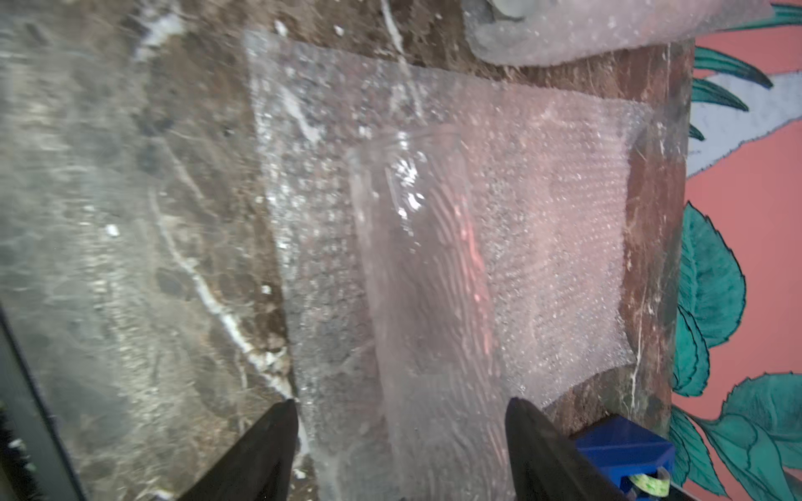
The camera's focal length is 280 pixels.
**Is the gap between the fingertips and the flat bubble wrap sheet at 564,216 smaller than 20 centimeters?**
No.

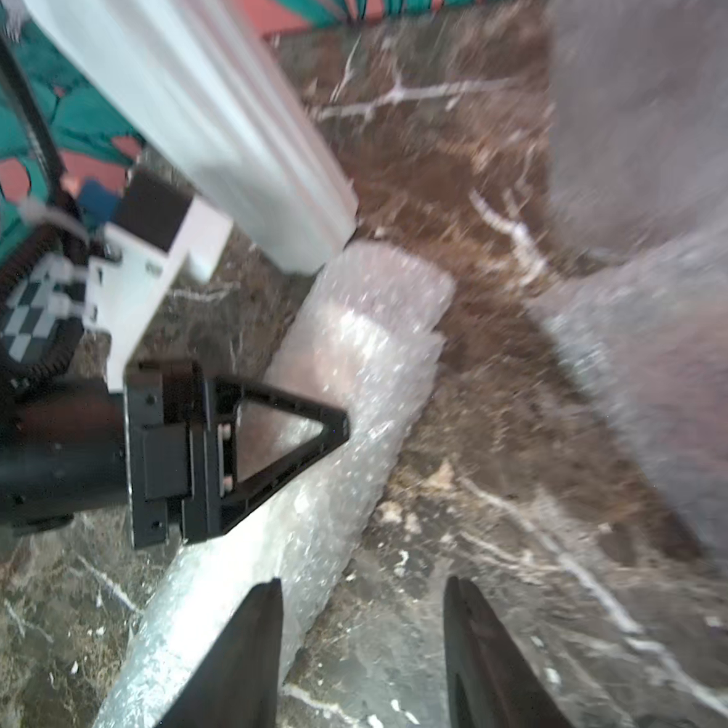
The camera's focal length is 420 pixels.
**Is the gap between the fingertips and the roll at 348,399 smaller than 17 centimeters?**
Yes.

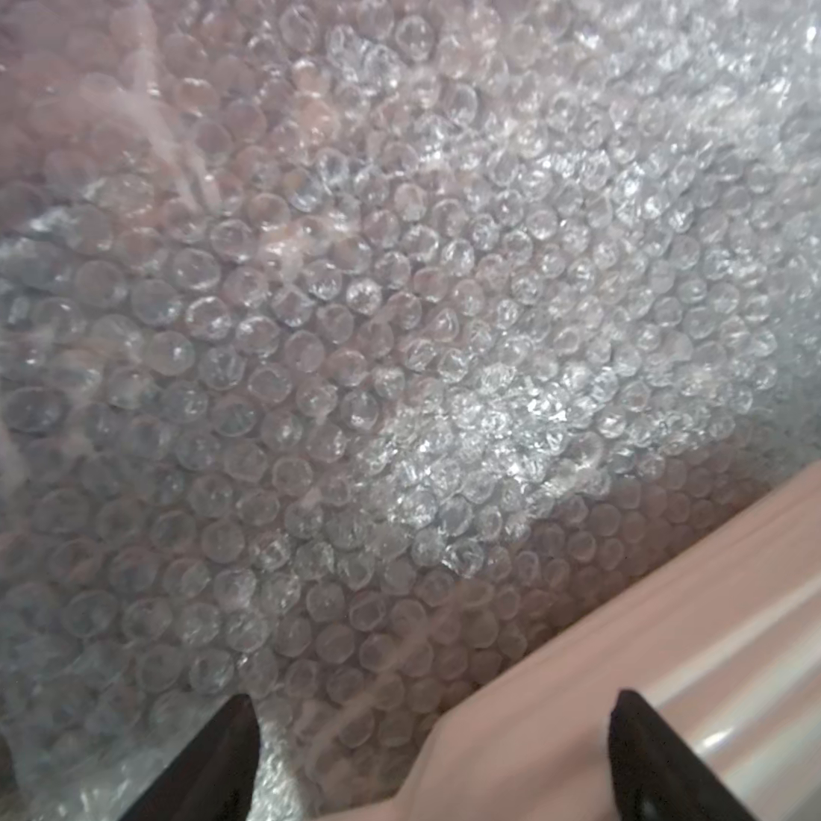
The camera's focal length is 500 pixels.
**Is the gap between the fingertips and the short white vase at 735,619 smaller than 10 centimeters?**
Yes.

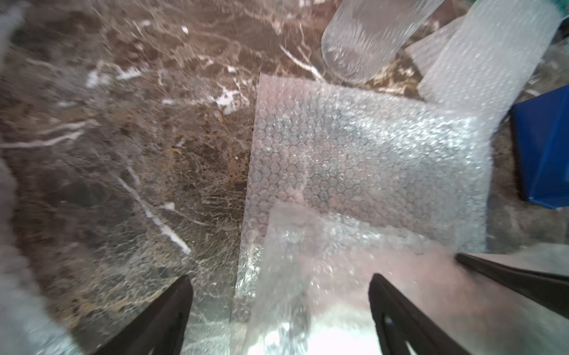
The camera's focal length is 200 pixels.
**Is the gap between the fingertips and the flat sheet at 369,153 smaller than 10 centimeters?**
No.

